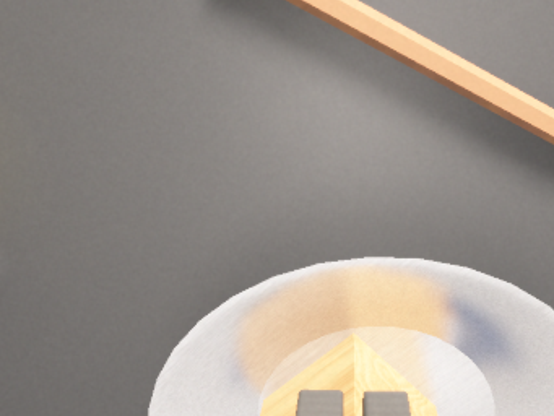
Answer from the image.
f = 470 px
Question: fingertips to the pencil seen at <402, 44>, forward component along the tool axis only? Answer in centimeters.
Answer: 6 centimeters

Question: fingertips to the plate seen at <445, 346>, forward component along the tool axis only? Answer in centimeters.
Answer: 7 centimeters

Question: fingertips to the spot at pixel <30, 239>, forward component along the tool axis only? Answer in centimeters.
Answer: 7 centimeters

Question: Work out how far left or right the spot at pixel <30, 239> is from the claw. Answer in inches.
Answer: Left: 4 inches

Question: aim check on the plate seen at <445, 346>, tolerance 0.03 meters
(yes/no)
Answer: No

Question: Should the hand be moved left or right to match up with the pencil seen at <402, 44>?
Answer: Right

